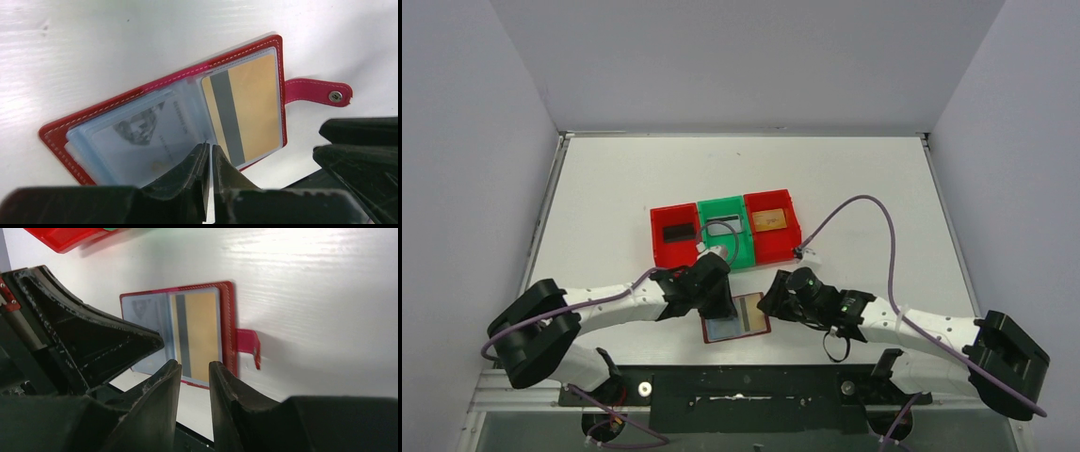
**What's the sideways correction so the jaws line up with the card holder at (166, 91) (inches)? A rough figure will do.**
It's 1 inch to the left.

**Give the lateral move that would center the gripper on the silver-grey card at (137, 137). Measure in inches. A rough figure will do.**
My estimate is 2 inches to the left.

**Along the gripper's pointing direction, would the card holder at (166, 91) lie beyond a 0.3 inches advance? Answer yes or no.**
yes

